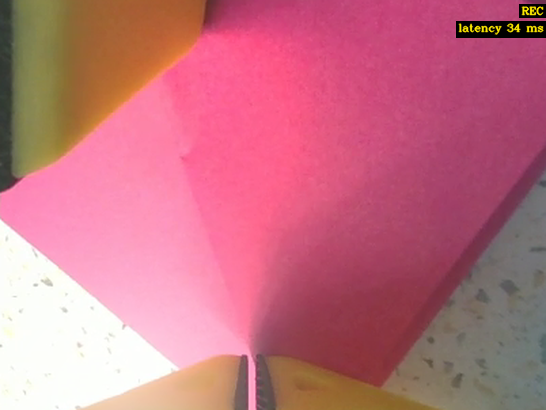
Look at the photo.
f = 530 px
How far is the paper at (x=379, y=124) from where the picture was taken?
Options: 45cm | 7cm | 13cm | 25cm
7cm
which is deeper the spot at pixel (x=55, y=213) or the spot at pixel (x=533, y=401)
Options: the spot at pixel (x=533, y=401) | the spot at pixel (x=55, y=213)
the spot at pixel (x=55, y=213)
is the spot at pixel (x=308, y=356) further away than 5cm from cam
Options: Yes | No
Yes
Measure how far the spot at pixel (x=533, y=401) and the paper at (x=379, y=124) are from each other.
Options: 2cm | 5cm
5cm
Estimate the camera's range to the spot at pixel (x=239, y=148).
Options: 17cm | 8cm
8cm
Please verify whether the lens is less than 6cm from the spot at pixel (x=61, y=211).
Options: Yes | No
No
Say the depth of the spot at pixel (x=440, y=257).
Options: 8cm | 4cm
8cm
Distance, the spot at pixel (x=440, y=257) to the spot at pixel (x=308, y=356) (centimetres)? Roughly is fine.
3cm
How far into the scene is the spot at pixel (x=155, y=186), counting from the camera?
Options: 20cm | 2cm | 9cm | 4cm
9cm
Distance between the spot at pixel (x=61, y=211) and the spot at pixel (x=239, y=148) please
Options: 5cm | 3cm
5cm
